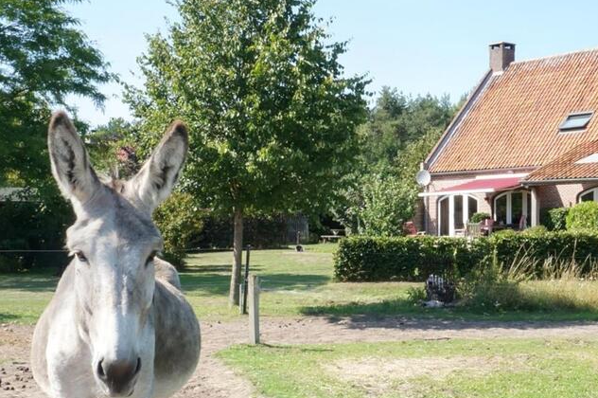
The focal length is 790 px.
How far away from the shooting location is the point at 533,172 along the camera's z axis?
34370mm

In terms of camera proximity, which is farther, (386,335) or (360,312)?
(360,312)

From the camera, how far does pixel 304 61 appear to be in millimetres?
17409

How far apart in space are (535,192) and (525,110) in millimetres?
6912

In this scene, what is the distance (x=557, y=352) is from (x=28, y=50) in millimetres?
25299

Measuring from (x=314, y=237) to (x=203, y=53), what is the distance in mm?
34560

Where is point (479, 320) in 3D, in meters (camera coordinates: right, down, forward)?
(3.90, 2.63, 16.69)

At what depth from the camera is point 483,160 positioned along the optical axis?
1514 inches

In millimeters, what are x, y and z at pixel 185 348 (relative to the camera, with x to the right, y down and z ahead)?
(-765, 1030, 5551)

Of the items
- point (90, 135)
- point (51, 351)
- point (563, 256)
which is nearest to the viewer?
point (51, 351)

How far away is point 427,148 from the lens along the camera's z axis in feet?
189

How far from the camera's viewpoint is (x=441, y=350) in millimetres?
12974

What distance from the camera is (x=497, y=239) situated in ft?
78.0

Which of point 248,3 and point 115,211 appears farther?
point 248,3

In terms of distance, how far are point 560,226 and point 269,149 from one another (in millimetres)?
18005

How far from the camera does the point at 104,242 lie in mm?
3823

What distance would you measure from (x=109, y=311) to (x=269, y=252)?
40.2 meters

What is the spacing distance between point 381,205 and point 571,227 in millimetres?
8377

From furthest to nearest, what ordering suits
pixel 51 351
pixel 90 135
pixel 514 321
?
pixel 90 135 → pixel 514 321 → pixel 51 351

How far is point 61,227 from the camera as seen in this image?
3441 centimetres

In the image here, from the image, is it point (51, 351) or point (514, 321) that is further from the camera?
point (514, 321)

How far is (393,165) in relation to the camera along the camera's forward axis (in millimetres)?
66471

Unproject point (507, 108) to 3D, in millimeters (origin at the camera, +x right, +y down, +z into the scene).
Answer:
(10858, -4730, 40510)
